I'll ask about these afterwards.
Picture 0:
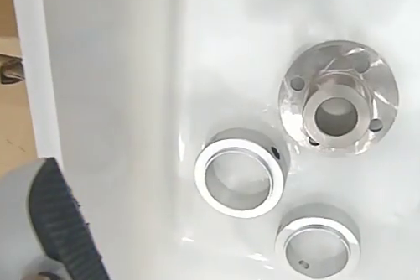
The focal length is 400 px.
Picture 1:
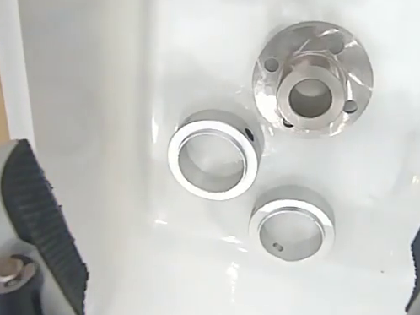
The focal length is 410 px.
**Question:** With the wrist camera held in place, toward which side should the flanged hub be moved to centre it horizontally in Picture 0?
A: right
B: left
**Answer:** B

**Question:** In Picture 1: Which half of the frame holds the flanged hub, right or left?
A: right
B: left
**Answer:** A

